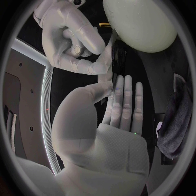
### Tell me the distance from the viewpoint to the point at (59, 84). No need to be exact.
86 cm.

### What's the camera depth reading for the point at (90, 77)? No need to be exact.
64 cm.

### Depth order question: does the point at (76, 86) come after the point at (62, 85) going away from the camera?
No.

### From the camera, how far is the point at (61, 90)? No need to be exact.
82 cm.

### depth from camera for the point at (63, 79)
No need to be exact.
83 cm.

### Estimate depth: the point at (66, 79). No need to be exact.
80 cm.

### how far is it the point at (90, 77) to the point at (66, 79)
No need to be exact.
46 cm.

